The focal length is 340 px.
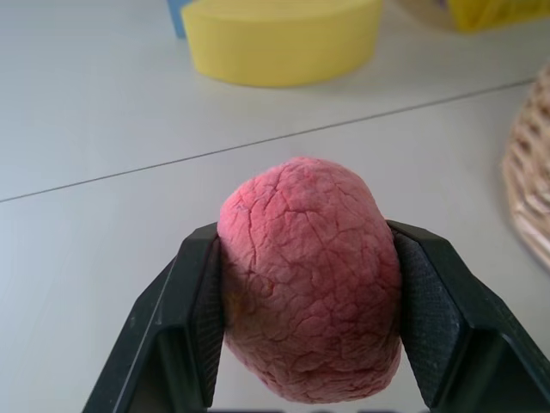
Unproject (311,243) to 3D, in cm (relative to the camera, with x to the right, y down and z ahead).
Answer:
(0.8, 0.7, 7.2)

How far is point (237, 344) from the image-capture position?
0.08 m

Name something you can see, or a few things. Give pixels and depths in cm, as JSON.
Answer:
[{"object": "pink-red peach-like fruit", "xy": [309, 276], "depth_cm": 7.1}]

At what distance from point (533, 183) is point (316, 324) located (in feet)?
0.48

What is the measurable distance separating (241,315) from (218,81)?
23.8 centimetres

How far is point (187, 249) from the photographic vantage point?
0.244ft

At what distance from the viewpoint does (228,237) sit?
78mm

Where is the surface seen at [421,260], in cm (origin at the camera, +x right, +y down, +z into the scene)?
(3.1, 1.1, 7.0)

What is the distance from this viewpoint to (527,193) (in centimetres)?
16.3

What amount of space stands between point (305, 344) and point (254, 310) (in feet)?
0.04

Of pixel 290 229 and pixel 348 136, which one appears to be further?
pixel 348 136

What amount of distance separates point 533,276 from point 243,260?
157mm

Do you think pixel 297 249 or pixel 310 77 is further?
pixel 310 77

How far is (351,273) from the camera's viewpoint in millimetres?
72

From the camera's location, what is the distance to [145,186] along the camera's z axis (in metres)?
0.21

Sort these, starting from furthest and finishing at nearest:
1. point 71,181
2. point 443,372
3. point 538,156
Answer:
point 71,181, point 538,156, point 443,372

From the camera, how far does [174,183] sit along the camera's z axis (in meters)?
0.21

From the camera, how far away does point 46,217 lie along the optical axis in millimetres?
201
